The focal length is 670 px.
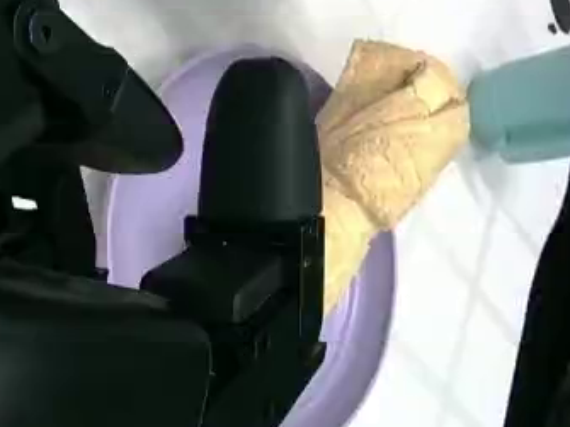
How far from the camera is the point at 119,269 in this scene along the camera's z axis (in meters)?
0.282

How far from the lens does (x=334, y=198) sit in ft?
1.022

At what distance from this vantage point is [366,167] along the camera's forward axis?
1.041ft

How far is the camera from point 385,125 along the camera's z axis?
0.325 m

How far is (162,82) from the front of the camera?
1.028 feet

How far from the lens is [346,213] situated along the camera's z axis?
0.315m

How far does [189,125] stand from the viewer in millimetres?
321

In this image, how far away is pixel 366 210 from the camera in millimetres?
322

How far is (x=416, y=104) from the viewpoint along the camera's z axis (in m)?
0.334
